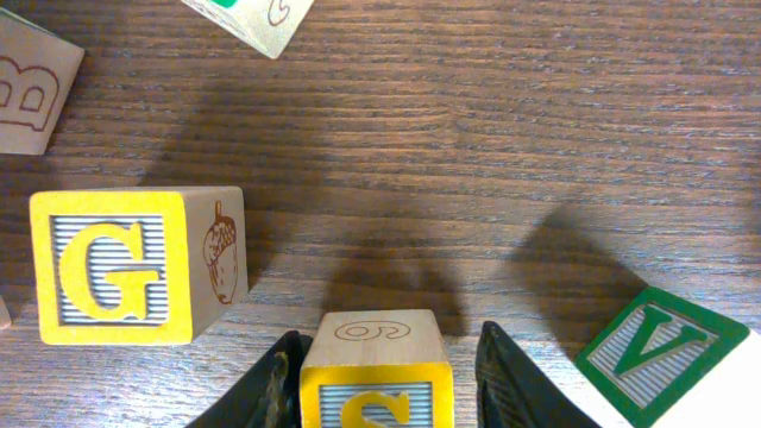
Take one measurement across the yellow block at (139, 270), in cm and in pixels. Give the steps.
Actual span ≈ 3.2 cm
Edge pixels: (136, 188), (142, 344)
Apparent span = √((142 − 136)² + (344 − 188)²) = 156 px
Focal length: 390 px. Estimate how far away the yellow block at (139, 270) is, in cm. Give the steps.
Distance = focal length × actual span / apparent span = 390 × 3.2 / 156 = 8.0 cm
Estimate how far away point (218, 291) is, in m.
0.090
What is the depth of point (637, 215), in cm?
10.5
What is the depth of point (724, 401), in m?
0.077
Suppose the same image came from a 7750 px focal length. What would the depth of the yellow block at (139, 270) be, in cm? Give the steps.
Distance = focal length × actual span / apparent span = 7750 × 3.2 / 156 = 159.0 cm
